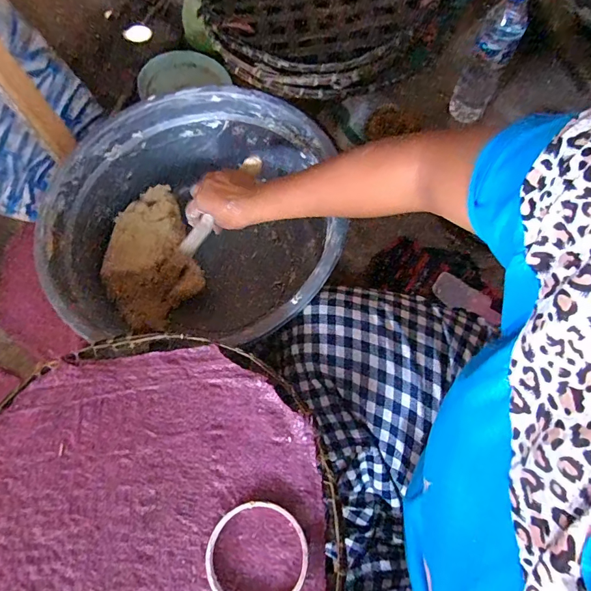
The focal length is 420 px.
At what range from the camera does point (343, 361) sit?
1.537 ft

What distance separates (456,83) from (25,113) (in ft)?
2.32

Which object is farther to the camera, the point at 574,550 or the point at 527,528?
the point at 527,528

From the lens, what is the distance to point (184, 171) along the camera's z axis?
74.1 centimetres

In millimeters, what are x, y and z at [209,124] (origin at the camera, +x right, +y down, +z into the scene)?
(-139, -275, 677)

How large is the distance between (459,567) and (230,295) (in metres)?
0.51

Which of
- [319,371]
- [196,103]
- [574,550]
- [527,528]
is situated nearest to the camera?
[574,550]

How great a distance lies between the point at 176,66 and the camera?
83.6 centimetres

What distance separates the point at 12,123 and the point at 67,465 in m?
0.56

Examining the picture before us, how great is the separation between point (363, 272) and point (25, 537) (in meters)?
0.55

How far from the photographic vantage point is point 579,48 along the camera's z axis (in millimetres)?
676

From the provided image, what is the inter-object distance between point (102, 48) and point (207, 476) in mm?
880

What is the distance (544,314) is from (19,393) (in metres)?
0.48

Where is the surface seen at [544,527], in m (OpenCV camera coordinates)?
(0.138, 0.129, 0.234)

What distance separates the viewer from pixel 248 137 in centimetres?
68.6

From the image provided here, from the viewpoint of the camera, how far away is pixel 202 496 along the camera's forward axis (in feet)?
1.32

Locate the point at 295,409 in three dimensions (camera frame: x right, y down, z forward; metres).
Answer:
(0.000, 0.113, 0.420)

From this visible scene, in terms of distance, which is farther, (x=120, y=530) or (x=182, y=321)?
(x=182, y=321)

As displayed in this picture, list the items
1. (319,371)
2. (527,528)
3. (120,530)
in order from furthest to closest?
(319,371) > (120,530) > (527,528)

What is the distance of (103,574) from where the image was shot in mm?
380

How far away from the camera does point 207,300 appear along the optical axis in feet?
2.27

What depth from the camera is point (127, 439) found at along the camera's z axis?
0.42 metres

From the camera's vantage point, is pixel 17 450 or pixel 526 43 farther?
pixel 526 43
